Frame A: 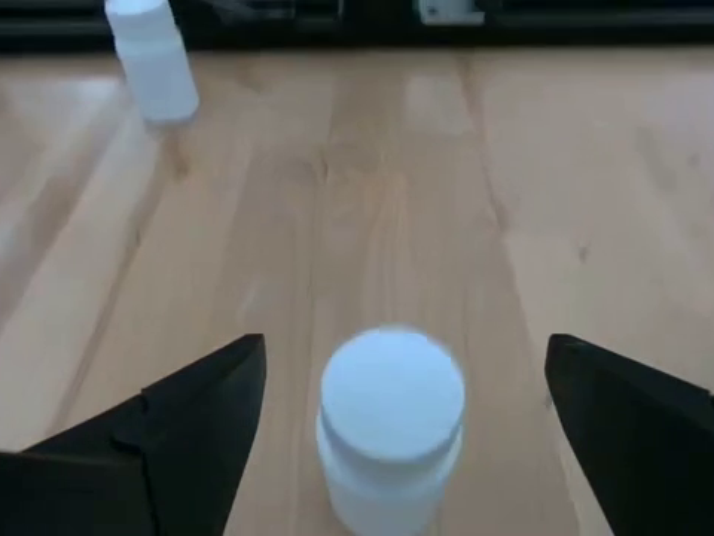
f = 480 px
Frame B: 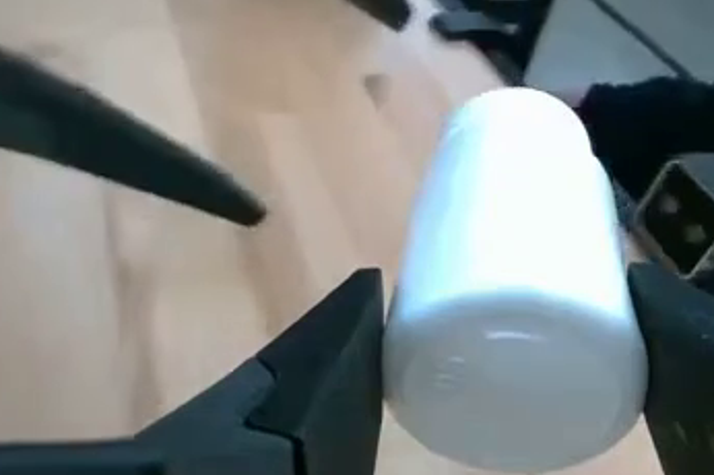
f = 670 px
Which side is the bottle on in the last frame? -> right
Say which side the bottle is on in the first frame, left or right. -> left
